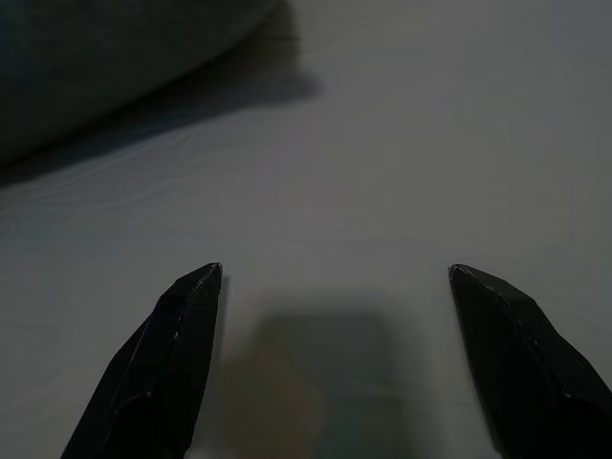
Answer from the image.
### In three-dimensional space, how far apart are the spot at pixel [266, 114] and the spot at pixel [399, 286]? Round it.
10 centimeters

### How long would a straight line from the spot at pixel [489, 310] to the spot at pixel [417, 400] be? Round it.
3 centimeters

### Can you tell me which is farther away, the spot at pixel [266, 114] or the spot at pixel [417, 400]?
The spot at pixel [266, 114]

### Find the real distance, not the image one, between the spot at pixel [164, 200] and the spot at pixel [32, 63]. Round it.
6 centimeters

### Looking at this photo, what's the depth of the spot at pixel [399, 286]? Round it.
11 centimeters

### Pick the nearer of the spot at pixel [271, 310] and the spot at pixel [489, 310].
The spot at pixel [489, 310]

### Depth estimate for the spot at pixel [164, 200], please. Round it.
15 centimeters

